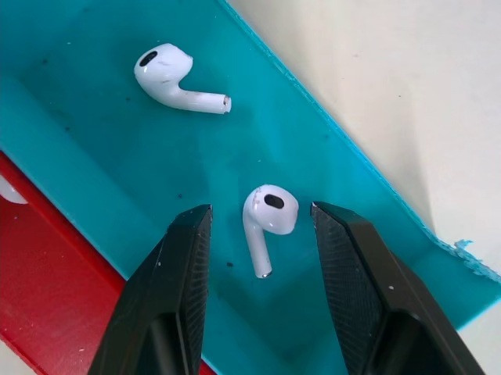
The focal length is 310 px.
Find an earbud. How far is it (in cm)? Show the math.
Position in the image: (270, 207)
Opposite edges: (250, 252), (282, 188)
Span in pixels = sqrt((282 - 250)^2 + (252 - 188)^2) = 72 px
True span ≈ 2.6 cm
Distance = focal length * true span / span in pixels = 310 * 2.6 / 72 = 11.2 cm
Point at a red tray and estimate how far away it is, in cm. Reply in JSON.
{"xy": [61, 333], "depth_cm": 12.1}
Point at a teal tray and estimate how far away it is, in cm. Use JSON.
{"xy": [122, 162], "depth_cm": 11.4}
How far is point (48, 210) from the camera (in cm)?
8.2
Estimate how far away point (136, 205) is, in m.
0.114
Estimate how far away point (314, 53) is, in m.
0.115
